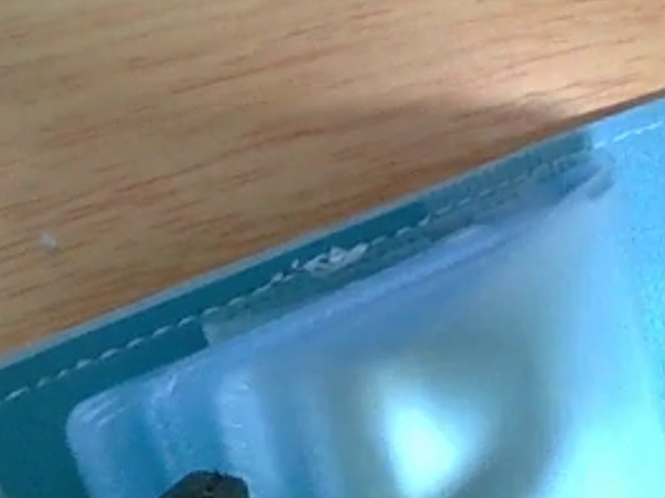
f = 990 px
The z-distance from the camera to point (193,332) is one hundred fifteen millimetres.
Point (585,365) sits one hundred twenty-seven millimetres from the camera.
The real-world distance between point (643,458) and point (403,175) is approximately fifty-three millimetres.
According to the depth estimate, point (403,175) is one hundred twenty-seven millimetres from the camera.
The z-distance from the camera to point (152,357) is one hundred thirteen millimetres.
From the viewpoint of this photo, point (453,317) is one hundred fifteen millimetres away.
